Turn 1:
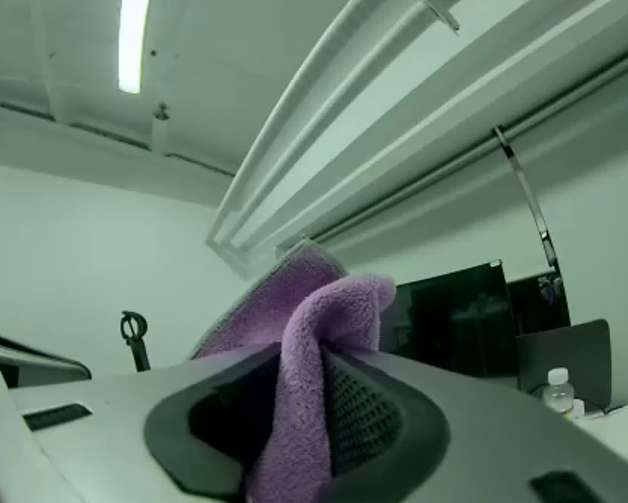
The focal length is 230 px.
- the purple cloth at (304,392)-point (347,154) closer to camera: The purple cloth at (304,392)
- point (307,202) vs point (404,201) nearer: Point (404,201)
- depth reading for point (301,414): 0.09 m
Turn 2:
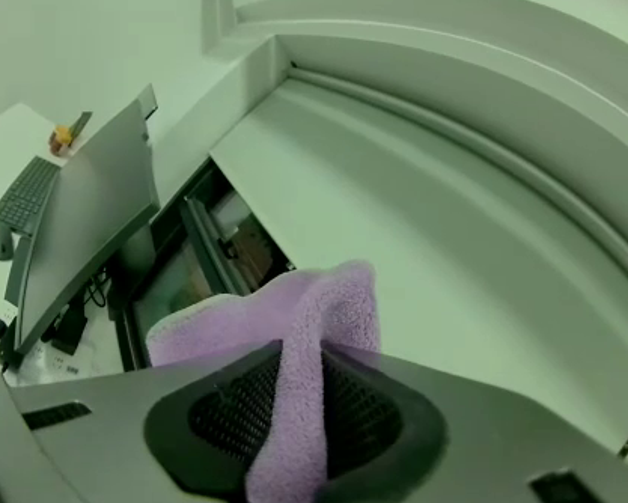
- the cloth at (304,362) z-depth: 0.10 m
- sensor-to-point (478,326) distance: 0.43 m
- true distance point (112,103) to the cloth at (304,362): 1.96 m
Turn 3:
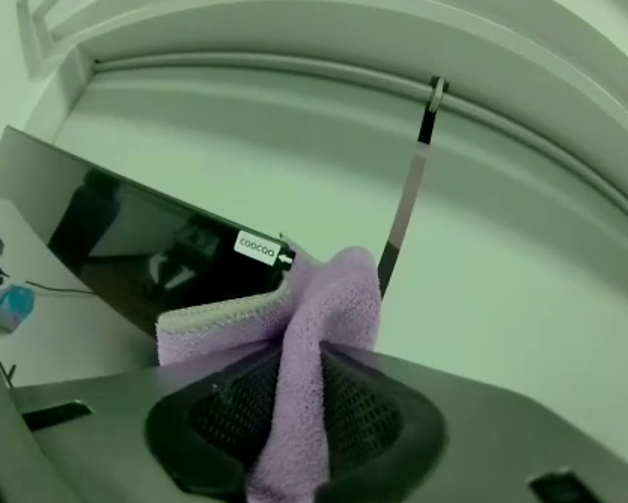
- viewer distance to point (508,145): 0.52 m
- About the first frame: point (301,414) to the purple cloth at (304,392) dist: 0.01 m
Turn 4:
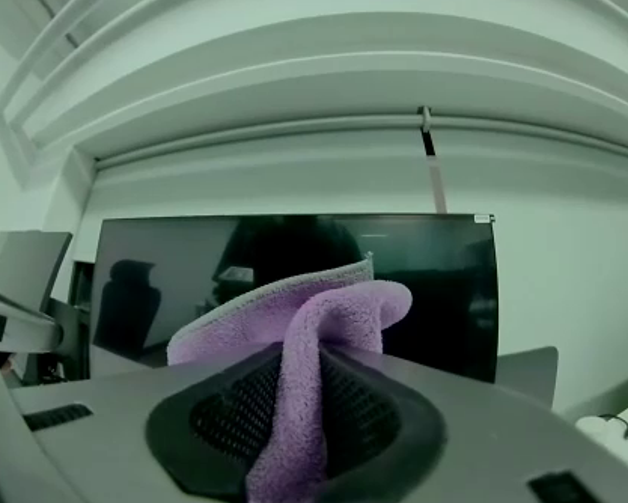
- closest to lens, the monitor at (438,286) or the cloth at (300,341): The cloth
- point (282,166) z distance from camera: 0.82 m
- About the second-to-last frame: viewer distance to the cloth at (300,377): 0.10 m
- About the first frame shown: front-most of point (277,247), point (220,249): Point (277,247)
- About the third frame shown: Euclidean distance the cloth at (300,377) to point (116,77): 1.53 m
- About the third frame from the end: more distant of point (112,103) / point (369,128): Point (112,103)
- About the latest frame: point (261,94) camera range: 0.71 m
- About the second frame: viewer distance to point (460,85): 0.44 m
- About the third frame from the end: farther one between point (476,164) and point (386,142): Point (386,142)
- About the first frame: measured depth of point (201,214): 2.70 m
